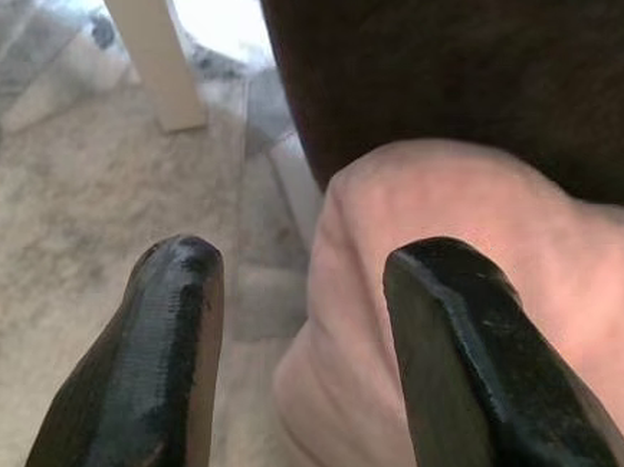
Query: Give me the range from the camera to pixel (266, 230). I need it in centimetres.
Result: 58.8 centimetres.
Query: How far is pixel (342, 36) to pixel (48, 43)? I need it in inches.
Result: 24.4 inches.
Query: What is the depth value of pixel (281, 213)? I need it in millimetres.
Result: 597 millimetres.
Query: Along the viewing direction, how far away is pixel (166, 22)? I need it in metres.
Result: 0.476 metres.
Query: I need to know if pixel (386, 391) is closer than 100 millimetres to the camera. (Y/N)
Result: N.
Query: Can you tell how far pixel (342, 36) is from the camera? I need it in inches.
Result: 8.5 inches.
